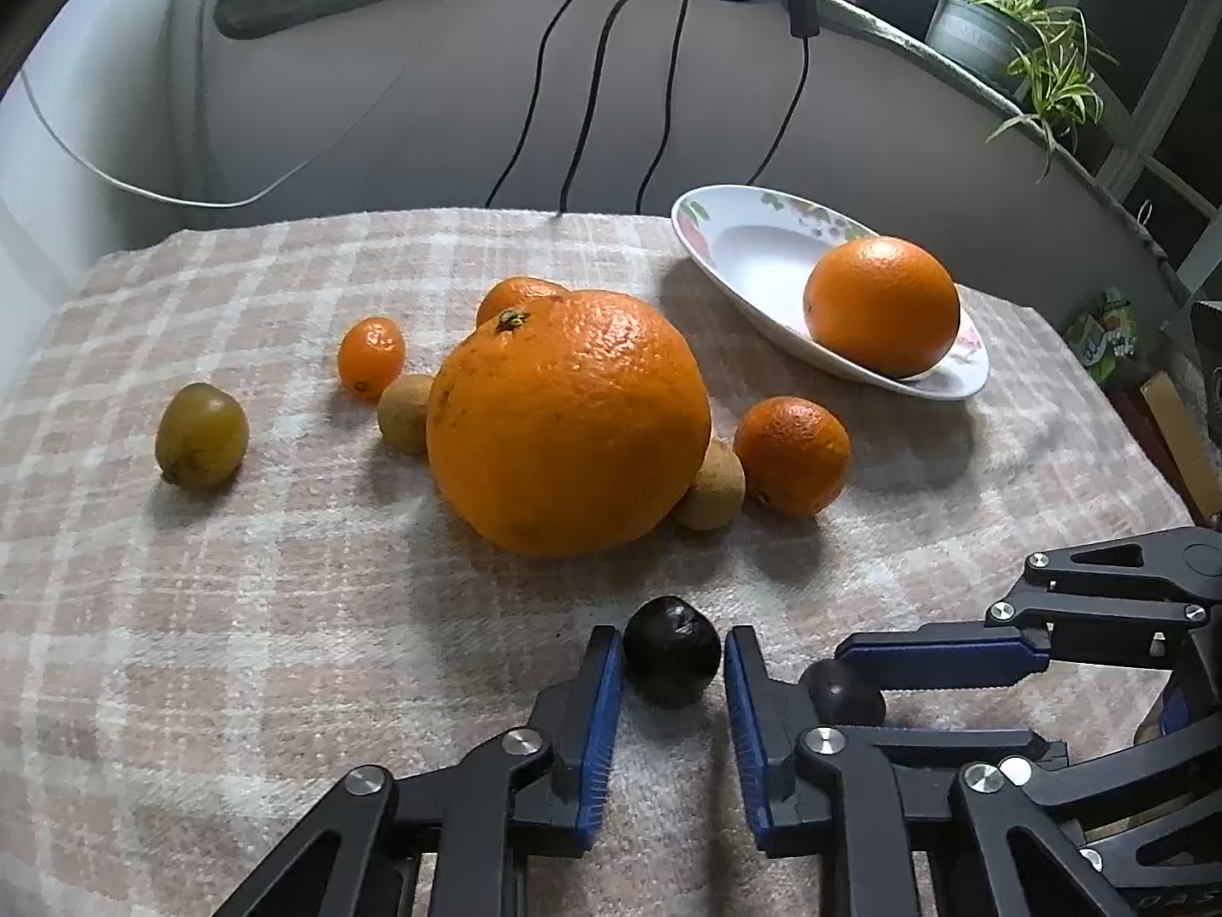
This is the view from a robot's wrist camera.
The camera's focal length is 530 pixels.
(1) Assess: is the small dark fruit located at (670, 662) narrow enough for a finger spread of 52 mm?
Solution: yes
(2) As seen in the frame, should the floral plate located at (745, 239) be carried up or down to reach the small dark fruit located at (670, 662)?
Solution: down
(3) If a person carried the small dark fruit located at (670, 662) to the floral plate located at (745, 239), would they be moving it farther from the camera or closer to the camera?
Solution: farther
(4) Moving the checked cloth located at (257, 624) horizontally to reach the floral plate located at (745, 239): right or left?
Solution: right
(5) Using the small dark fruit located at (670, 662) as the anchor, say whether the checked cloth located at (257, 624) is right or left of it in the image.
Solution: left
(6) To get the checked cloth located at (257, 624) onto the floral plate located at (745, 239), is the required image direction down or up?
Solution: up
